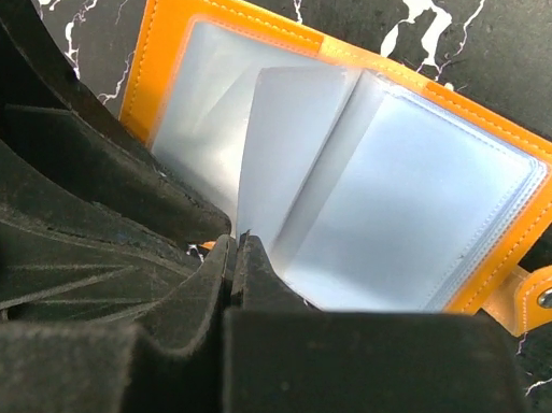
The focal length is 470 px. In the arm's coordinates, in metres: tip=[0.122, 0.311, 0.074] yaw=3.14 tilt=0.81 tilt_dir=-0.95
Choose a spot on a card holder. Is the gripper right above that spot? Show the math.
Card holder: at (215, 41)
Going straight down, the gripper lands at: (289, 217)
Error right in the image ≈ -0.016 m
Error up in the image ≈ 0.064 m
Image right, in the arm's axes = (cos(yaw), sin(yaw)) = (cos(3.14), sin(3.14)) = (-1.000, 0.002)
Image up, in the arm's axes = (-sin(yaw), cos(yaw)) = (-0.002, -1.000)
Move = error right × image right + error up × image up = -0.016 × (-1.000, 0.002) + 0.064 × (-0.002, -1.000) = (0.016, -0.064) m
Goal = tip + move = (0.122, 0.311) + (0.016, -0.064) = (0.138, 0.247) m
Distance to move = √(0.016² + (-0.064)²) = 0.066 m
Lined up (within 0.02 m)? 0.066 ≥ 0.02, so no
